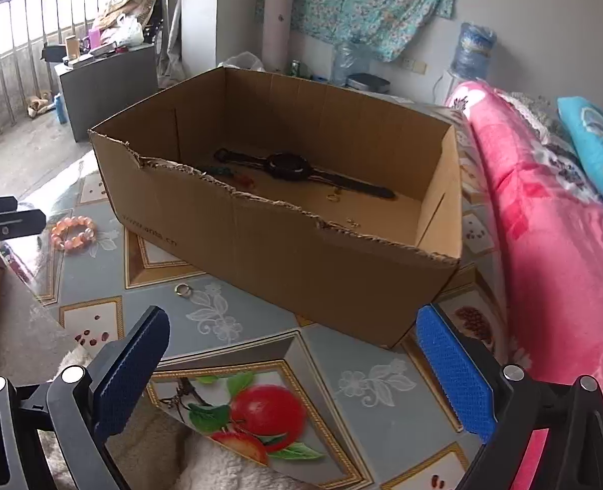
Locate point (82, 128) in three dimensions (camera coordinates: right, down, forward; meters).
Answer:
(-1.132, -0.585, 1.207)

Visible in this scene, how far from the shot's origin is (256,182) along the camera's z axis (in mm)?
354

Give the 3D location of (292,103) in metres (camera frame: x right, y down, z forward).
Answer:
(-0.011, -0.172, 0.349)

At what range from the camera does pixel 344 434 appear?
181 mm

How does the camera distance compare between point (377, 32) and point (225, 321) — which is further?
point (377, 32)

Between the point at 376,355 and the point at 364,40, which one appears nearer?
the point at 376,355

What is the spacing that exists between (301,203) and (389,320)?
17.9 cm

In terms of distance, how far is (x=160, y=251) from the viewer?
10.71 inches

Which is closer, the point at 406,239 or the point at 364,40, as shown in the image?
the point at 406,239

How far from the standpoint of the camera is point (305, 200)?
0.342 metres

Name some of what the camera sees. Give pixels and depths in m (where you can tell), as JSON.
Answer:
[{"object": "black wristwatch", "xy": [291, 166], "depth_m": 0.361}, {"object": "small metal ring", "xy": [183, 290]}]

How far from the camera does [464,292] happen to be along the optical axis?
0.886ft

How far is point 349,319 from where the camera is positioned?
220mm

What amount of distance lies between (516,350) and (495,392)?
291mm

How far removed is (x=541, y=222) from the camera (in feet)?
1.079

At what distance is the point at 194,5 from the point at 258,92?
5.591 feet

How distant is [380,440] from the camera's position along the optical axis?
0.588ft

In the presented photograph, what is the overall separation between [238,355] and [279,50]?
212.0 centimetres
